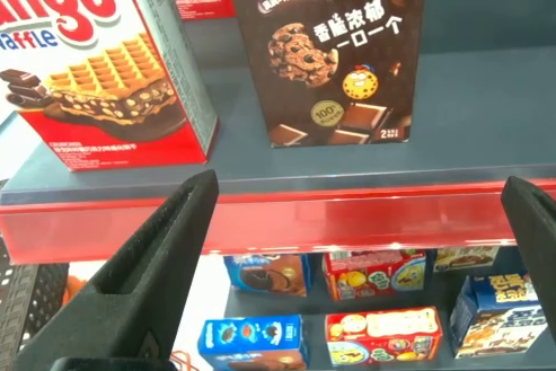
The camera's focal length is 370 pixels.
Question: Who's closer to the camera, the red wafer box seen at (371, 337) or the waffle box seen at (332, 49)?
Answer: Looks like the waffle box.

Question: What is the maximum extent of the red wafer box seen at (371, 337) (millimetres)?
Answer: Best guess, 150 mm.

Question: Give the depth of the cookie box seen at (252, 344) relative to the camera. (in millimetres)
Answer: 479 mm or so.

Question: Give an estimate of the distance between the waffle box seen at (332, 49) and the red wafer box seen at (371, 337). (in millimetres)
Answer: Just about 386 mm.

